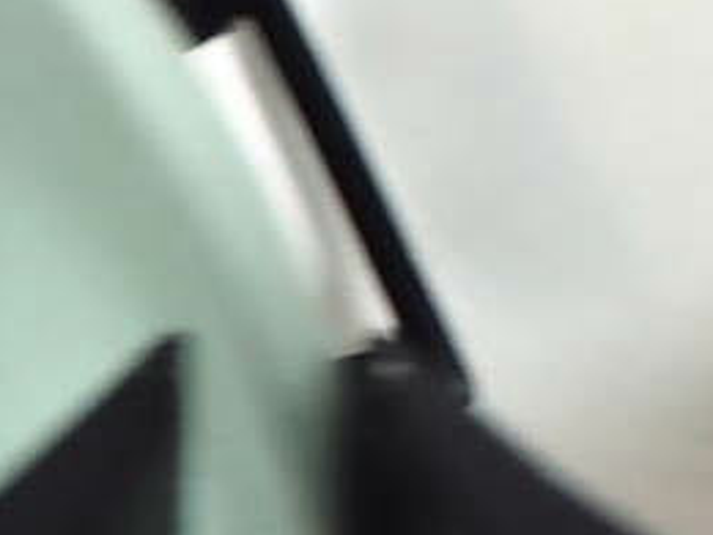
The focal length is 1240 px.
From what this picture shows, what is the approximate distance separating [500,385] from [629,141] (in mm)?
65

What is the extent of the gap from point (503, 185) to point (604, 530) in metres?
0.189

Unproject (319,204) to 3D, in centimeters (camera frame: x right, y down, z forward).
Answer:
(-0.9, -1.5, 29.7)

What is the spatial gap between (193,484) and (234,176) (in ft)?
0.133

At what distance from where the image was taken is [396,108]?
283 mm

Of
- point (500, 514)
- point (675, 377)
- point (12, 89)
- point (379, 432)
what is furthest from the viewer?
point (675, 377)

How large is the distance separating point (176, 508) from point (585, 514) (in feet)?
0.151

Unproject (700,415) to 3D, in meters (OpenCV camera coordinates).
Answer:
(0.068, 0.029, 0.257)

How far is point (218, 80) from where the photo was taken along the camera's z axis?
294 millimetres

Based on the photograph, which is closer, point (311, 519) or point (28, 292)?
point (311, 519)

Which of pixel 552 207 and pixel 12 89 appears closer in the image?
pixel 12 89

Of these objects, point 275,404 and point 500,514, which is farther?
point 275,404

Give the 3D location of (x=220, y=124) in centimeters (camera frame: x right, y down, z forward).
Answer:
(-1.4, -1.5, 13.1)

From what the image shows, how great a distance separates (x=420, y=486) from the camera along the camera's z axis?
0.105 meters

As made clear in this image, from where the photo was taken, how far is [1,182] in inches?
6.70

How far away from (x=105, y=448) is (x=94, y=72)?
5.2cm

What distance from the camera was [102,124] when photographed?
0.476ft

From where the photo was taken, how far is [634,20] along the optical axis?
9.60 inches

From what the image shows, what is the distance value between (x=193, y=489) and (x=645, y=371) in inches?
5.53

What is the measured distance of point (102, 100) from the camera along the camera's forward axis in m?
0.142

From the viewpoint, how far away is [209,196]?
0.424 feet

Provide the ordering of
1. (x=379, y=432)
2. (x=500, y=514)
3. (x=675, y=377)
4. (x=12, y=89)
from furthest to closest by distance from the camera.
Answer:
(x=675, y=377)
(x=12, y=89)
(x=379, y=432)
(x=500, y=514)

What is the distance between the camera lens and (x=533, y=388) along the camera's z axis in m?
0.284
